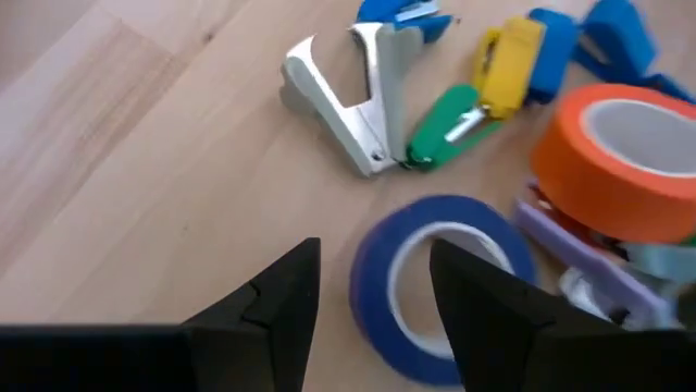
Query: Asked which side of the silvery-grey claw-shaped staple remover at (363, 129) the orange tape roll at (624, 161) is on, which answer would be the truth, right or left?
Result: Right.
Query: If a robot misplaced the orange tape roll at (624, 161) onto the silvery-grey claw-shaped staple remover at (363, 129)'s location, which direction in the image fixes it, left or right?
Result: Right.
